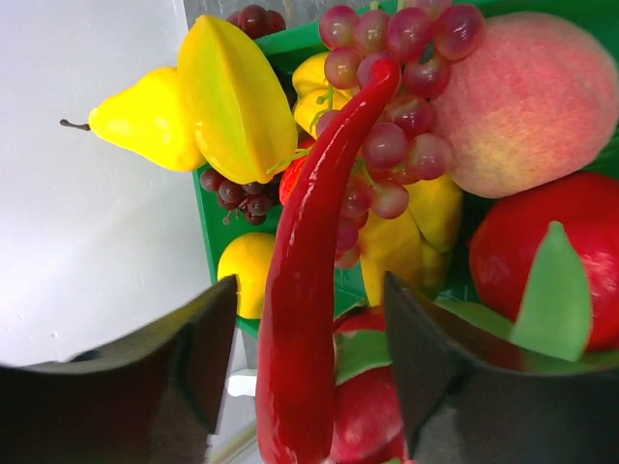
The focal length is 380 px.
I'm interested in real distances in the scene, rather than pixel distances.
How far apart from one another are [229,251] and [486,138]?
0.810 ft

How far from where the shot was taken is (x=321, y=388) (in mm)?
147

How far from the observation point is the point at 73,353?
40.5 cm

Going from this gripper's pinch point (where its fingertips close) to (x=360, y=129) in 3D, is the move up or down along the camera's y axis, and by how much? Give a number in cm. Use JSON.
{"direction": "up", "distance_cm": 5.6}

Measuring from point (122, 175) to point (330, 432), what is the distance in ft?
1.192

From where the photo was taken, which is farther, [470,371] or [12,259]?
[12,259]

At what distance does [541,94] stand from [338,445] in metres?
0.155

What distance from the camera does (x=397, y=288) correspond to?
122mm

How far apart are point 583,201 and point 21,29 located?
1.455 feet

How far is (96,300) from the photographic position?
0.411 m

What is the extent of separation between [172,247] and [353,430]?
0.362m

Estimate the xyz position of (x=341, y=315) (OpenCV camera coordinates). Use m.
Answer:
(0.013, 0.040, 0.185)

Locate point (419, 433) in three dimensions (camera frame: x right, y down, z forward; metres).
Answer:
(0.026, 0.050, 0.094)

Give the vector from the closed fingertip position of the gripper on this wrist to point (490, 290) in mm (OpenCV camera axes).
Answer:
(79, 7, 17)

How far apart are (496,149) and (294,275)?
9.0 centimetres

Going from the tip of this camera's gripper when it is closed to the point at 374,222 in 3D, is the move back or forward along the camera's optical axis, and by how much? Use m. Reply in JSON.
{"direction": "forward", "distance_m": 0.040}

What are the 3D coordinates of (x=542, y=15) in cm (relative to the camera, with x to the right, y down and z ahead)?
(8.3, -8.0, 13.7)

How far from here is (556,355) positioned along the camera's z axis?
0.094 meters

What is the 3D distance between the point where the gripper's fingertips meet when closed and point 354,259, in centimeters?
5.8

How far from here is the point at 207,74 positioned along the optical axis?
0.670 feet

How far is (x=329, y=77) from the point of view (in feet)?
0.557

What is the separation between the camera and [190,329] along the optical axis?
0.294 ft

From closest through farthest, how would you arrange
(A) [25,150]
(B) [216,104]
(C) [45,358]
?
(B) [216,104]
(A) [25,150]
(C) [45,358]

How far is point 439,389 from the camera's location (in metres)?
0.078

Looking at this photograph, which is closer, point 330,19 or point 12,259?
point 330,19

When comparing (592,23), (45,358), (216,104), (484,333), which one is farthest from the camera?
(45,358)
